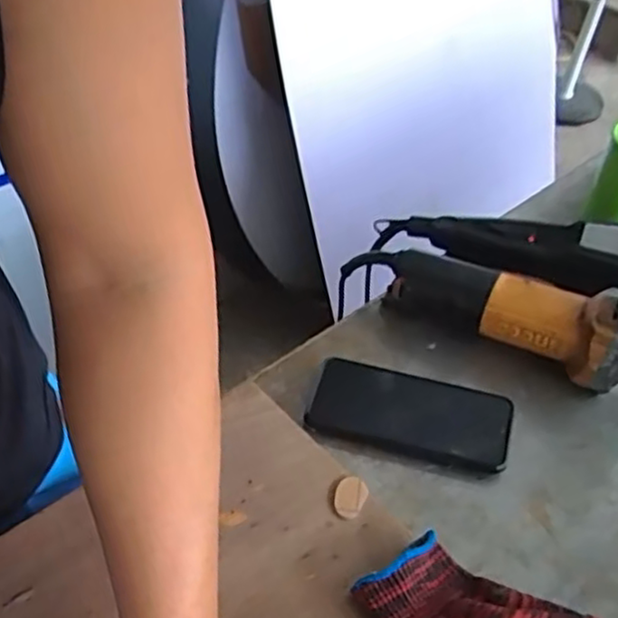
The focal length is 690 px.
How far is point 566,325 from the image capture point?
602 millimetres

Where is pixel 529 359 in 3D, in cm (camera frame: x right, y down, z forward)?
(19.6, 5.0, 63.6)

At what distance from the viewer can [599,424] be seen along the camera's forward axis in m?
0.603

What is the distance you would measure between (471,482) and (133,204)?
0.366 m

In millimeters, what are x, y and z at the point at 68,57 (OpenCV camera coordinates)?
(-87, -87, 258)

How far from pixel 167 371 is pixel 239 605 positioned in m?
0.202

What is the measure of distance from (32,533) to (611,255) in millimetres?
556

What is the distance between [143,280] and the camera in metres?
0.329

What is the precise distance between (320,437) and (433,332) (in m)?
0.162

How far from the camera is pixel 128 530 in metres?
0.336

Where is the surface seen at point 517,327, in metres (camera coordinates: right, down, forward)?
(0.178, 0.020, 0.621)

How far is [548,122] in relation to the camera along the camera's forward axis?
1.880 meters

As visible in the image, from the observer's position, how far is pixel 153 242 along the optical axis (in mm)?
325

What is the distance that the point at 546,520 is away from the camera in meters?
0.532

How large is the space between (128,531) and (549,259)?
0.508 m

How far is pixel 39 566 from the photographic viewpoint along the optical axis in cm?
44.9

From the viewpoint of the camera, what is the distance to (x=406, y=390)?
1.978ft
